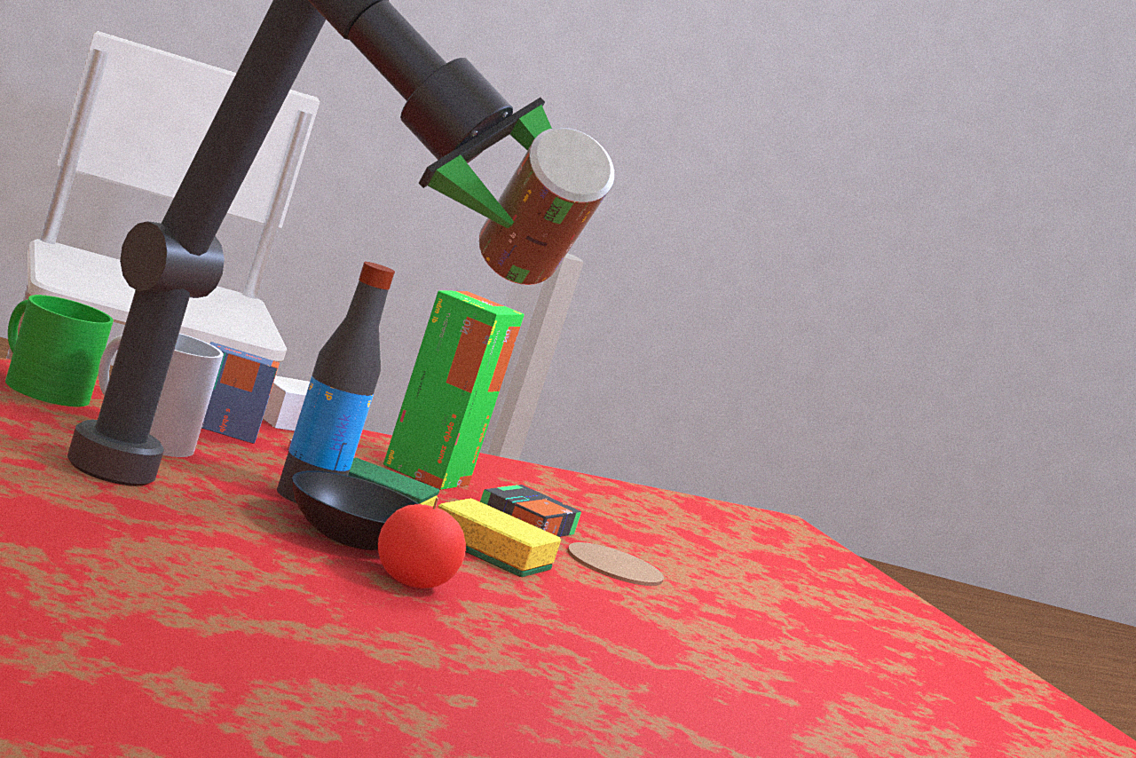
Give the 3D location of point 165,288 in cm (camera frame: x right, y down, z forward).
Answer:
(-34.6, -7.7, 182.3)

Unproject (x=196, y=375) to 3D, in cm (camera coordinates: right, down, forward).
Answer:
(-34.6, -0.4, 197.7)

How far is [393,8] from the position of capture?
5.302 feet

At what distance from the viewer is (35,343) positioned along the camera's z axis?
202.7cm

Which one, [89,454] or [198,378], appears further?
[198,378]

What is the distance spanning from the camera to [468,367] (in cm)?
217.7

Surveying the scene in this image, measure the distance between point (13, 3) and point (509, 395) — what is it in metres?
1.441

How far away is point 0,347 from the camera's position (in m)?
4.915

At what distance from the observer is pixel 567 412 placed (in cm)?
540.8

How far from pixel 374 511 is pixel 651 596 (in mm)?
289

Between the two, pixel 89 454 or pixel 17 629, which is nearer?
pixel 17 629

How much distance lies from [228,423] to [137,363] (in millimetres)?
296

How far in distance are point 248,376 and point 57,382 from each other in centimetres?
19.1

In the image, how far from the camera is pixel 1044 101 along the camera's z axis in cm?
551.3

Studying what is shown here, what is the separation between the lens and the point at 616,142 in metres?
5.261

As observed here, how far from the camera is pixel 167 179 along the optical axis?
3.866m

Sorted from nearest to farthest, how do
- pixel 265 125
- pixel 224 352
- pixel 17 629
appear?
pixel 17 629, pixel 265 125, pixel 224 352
